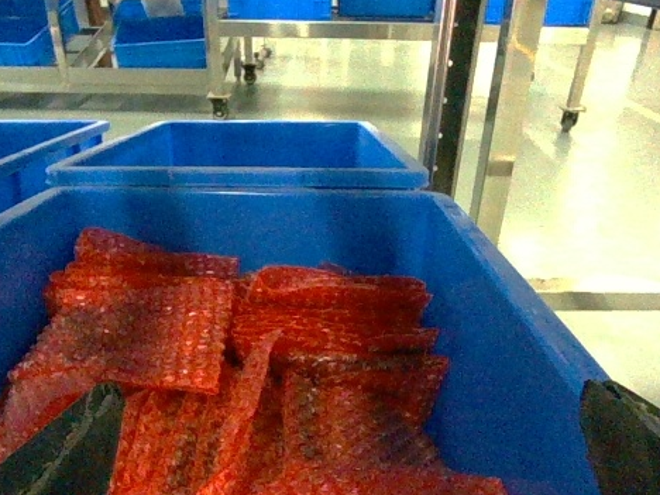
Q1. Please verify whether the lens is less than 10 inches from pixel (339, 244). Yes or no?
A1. no

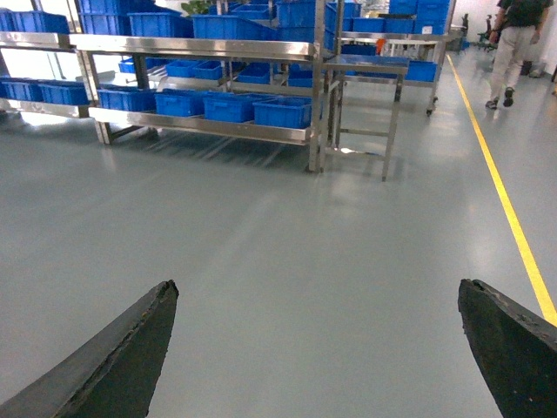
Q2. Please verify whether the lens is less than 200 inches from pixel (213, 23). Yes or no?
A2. yes

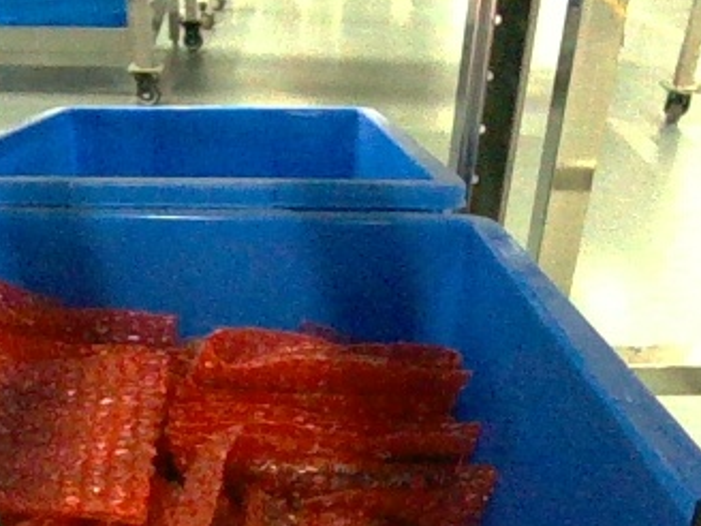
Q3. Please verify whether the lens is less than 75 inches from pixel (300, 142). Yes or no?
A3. yes

